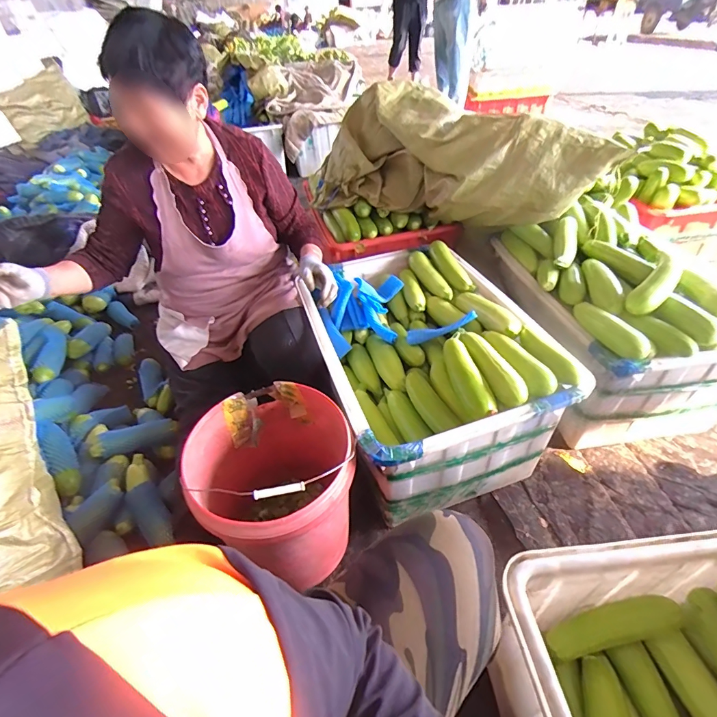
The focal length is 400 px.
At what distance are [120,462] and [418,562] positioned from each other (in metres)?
0.849

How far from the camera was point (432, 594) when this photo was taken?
46.4 cm

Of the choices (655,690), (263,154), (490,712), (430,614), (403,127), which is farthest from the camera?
(403,127)

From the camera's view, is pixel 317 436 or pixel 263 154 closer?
pixel 317 436

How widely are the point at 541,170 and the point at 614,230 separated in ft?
0.950

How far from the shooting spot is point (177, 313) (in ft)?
3.582

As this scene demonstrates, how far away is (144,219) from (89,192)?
1596 millimetres

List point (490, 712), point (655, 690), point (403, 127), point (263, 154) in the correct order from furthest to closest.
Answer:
point (403, 127)
point (263, 154)
point (490, 712)
point (655, 690)

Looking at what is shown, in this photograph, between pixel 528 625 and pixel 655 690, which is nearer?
pixel 528 625

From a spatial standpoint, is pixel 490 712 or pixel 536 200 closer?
pixel 490 712

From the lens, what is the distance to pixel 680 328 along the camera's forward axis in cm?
86.3

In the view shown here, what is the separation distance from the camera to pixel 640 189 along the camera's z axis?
145.2 centimetres

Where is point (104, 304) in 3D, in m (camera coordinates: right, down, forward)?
(-1.052, -0.225, 1.641)

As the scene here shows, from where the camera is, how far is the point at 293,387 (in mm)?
837

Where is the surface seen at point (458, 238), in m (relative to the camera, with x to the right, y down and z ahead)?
(0.341, -0.412, 1.360)

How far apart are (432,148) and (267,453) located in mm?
957

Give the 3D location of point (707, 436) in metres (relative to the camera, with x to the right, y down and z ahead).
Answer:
(0.973, 0.216, 1.105)

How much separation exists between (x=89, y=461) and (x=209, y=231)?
66.4cm

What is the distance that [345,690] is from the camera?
287 millimetres

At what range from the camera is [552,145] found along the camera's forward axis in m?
1.002

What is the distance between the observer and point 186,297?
1074 mm

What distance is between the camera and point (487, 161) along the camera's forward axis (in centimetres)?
104.8

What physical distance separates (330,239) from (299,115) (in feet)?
5.496
